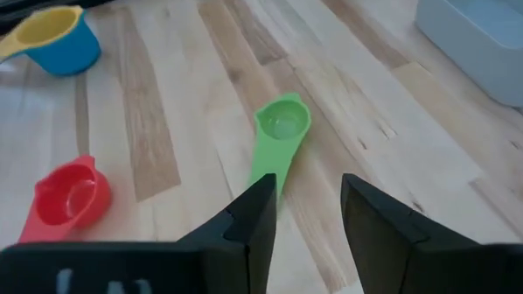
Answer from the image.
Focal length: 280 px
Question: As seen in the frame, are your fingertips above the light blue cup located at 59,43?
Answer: no

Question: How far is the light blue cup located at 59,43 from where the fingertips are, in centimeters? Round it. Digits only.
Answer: 40

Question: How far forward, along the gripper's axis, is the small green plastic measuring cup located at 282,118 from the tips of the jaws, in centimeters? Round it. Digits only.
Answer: 19

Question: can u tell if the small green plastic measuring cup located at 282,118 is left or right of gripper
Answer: left

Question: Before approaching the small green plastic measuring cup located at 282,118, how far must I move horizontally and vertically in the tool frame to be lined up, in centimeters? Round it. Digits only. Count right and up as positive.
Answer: (-1, -3)

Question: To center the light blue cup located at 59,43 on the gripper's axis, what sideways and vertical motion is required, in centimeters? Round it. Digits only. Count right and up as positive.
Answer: (-29, 4)

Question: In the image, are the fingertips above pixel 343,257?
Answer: yes

